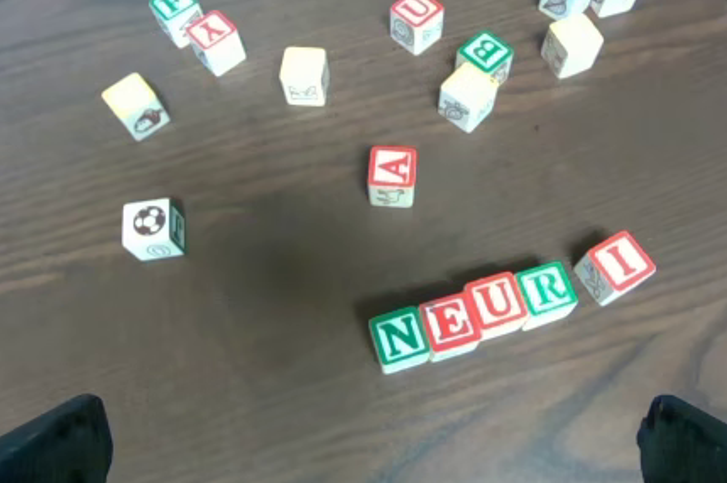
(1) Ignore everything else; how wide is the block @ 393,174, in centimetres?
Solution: 3.2 centimetres.
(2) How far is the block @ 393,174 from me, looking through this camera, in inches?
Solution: 14.0 inches.
